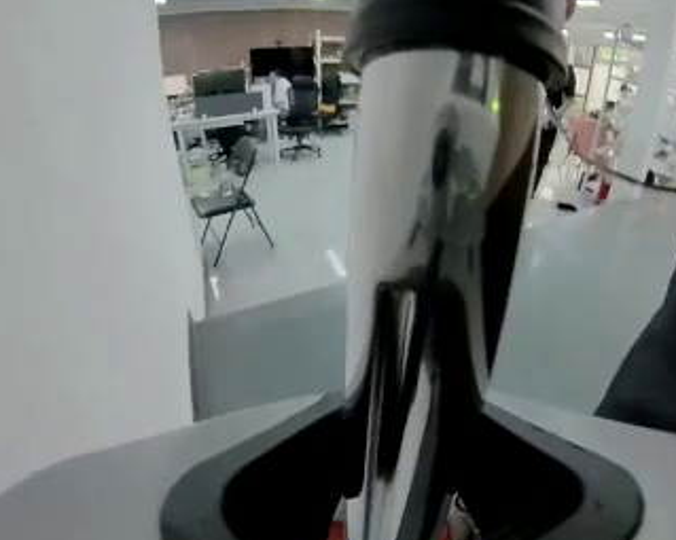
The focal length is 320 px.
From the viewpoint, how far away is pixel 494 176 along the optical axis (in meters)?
0.058

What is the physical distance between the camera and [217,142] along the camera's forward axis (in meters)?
4.352

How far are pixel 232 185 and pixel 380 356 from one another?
2.667 m

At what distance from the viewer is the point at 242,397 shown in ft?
3.652

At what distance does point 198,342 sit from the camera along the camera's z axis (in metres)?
1.343

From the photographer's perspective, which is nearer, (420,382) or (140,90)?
(420,382)

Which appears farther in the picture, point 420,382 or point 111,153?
point 111,153

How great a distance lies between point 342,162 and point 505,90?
4388 mm

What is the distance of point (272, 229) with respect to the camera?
9.064 ft

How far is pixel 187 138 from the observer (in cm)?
395.1

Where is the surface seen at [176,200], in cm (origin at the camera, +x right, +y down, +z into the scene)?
(-95.4, -39.1, 180.7)

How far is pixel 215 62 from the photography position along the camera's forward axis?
528.0 centimetres

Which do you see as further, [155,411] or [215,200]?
[215,200]

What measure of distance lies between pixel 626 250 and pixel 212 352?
267.0 cm

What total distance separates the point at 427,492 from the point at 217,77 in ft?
14.210

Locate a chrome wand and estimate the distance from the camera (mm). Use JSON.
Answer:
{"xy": [429, 244], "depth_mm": 65}

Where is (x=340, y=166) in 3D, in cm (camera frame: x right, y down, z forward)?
(0.4, -135.7, 406.8)

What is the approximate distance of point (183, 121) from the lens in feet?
11.326
